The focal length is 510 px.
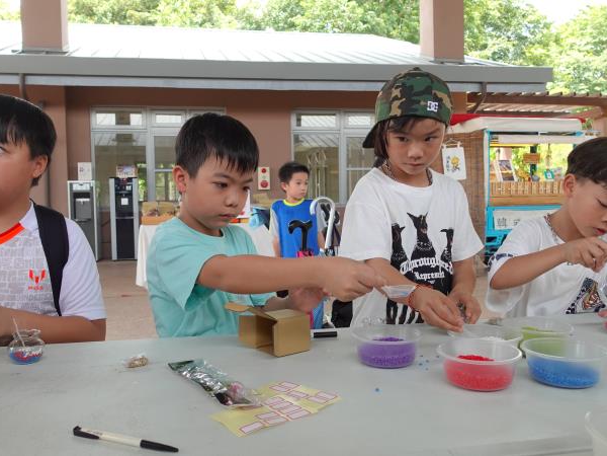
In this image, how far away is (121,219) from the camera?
9008mm

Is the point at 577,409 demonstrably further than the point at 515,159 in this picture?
No

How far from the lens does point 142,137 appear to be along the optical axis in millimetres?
9237

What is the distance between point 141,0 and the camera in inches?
859

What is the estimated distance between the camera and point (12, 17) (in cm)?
2367

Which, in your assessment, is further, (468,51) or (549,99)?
(468,51)

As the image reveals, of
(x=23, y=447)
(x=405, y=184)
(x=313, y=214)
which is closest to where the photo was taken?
(x=23, y=447)

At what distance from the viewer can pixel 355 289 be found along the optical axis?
1.20 meters

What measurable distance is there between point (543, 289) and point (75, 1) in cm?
2428

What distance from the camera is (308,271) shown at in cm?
126

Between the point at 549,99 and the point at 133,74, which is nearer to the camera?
the point at 133,74

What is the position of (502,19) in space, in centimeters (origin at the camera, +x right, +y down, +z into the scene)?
(847, -887, 2230)

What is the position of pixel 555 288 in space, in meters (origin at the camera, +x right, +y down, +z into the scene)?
(0.93, 0.22, 1.93)

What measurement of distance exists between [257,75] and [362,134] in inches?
109

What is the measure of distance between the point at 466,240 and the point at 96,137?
8448 mm

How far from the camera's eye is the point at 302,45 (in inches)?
450

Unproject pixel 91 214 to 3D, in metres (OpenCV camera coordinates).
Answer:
(-3.60, -0.23, 8.62)

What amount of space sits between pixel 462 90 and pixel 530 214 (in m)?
2.80

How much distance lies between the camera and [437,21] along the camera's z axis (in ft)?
30.7

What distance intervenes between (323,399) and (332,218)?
2.62 meters

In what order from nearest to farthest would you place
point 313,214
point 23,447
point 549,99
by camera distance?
point 23,447 → point 313,214 → point 549,99

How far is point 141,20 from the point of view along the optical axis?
70.8 feet

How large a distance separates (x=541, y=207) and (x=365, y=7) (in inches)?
601
